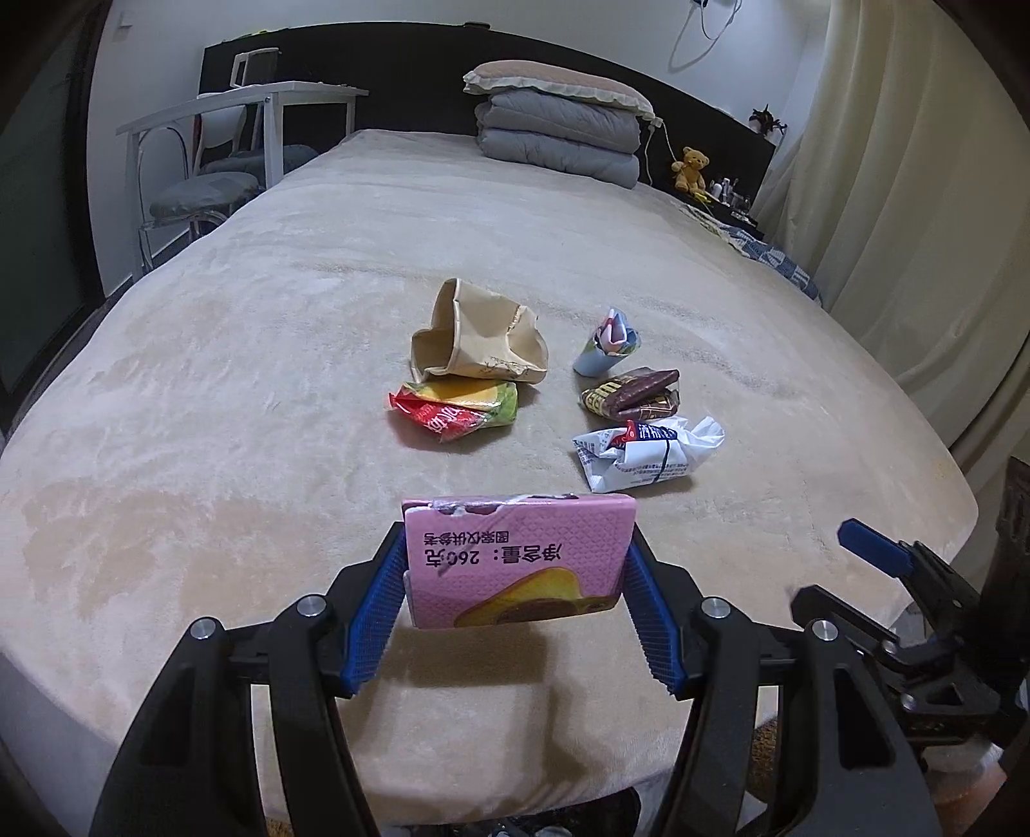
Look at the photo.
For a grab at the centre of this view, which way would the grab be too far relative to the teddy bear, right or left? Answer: left
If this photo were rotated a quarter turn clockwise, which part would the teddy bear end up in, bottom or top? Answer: bottom
